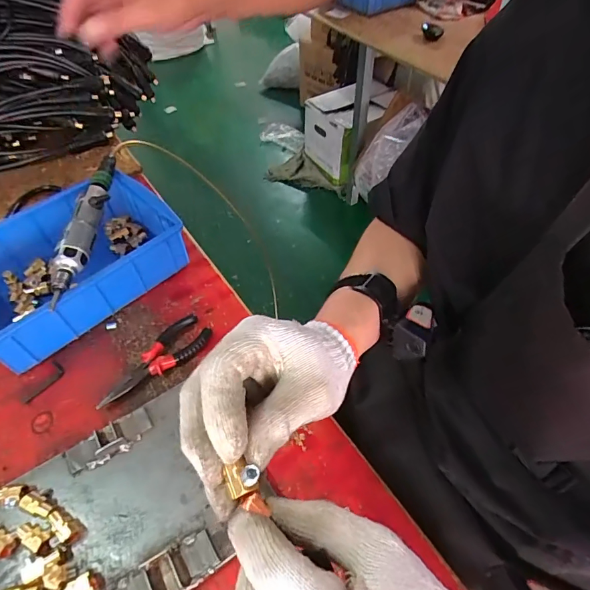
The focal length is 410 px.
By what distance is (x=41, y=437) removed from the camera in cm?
47.3

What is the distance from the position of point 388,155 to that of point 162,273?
111.5 centimetres

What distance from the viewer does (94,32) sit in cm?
42.8

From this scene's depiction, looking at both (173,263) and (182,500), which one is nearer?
(182,500)

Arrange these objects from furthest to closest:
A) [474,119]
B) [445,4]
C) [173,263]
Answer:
[445,4], [173,263], [474,119]

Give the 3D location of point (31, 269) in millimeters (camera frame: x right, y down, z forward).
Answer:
(-395, -39, 609)

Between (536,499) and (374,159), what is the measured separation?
51.88 inches

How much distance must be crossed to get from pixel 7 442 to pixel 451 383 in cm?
51.4

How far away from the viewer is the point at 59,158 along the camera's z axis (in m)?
0.802

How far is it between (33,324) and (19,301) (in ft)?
0.393

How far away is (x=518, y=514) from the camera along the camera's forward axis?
378 millimetres

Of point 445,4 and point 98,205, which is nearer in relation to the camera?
point 98,205

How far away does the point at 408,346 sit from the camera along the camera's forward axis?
0.359 meters

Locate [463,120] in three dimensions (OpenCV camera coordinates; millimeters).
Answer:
(130, -134, 313)

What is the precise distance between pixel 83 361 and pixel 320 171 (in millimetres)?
1598

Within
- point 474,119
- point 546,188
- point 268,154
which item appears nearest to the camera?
point 546,188

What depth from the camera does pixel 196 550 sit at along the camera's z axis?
0.385 metres

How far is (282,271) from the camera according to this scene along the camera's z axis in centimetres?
160.3

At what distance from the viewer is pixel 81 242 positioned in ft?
1.742

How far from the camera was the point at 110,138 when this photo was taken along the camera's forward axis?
83.5 cm

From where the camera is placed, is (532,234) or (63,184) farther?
(63,184)

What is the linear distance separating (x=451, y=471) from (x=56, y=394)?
0.473 metres

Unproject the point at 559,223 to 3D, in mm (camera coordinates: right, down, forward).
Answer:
(167, -45, 257)
